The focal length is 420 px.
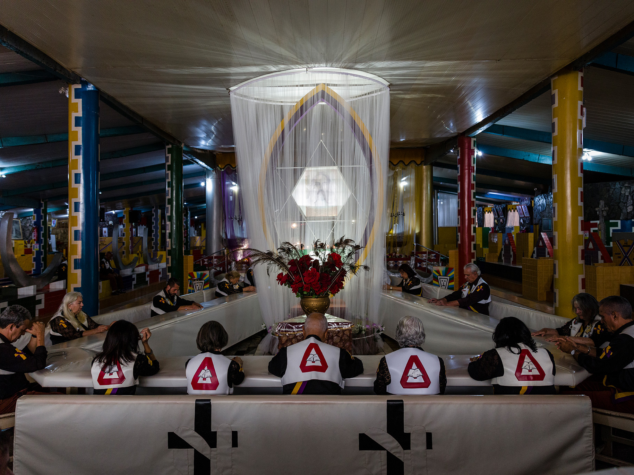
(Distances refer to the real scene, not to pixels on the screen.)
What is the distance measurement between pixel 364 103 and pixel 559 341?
361 cm

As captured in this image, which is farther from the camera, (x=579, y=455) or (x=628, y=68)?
(x=628, y=68)

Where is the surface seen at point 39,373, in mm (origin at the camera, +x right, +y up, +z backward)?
(-1683, -827, -2552)

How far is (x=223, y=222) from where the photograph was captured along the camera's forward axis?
12608mm

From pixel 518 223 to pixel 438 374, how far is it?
63.0 feet

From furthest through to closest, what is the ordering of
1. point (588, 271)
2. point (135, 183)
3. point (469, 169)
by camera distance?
point (135, 183)
point (469, 169)
point (588, 271)

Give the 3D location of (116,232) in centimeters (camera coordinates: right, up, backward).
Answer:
(-444, 10, -929)

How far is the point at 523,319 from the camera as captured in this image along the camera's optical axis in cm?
421

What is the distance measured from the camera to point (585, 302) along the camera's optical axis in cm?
293

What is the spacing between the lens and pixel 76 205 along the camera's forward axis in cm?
570

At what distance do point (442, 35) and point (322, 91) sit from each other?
151cm

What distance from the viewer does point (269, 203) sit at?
5.07 metres

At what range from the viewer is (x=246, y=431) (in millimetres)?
2046

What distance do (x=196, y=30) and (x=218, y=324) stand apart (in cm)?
336

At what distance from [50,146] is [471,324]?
10.5 m

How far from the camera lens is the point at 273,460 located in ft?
6.74

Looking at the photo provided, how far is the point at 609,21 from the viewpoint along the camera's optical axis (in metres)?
4.27

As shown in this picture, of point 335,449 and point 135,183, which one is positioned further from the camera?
point 135,183

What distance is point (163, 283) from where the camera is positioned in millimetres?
12465

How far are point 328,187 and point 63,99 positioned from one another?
5.13 m

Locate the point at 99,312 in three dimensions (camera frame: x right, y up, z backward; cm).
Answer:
(-388, -134, -750)

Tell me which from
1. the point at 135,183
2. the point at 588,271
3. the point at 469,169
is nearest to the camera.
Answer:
the point at 588,271

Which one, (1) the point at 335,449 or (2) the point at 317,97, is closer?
(1) the point at 335,449
